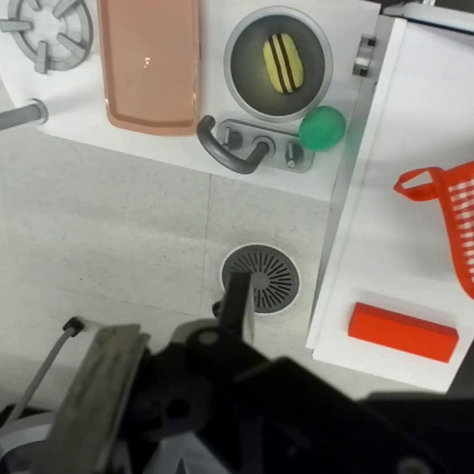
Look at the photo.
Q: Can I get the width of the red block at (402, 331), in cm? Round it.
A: 3 centimetres, roughly.
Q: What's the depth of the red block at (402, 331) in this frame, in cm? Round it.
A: Looks like 42 centimetres.
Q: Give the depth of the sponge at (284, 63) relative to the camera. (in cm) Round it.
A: The depth is 72 centimetres.
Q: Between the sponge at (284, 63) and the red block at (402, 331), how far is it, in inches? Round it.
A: Straight line: 18 inches.
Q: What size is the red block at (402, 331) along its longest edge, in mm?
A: Somewhere around 94 millimetres.
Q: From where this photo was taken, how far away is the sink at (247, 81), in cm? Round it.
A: 74 centimetres, roughly.
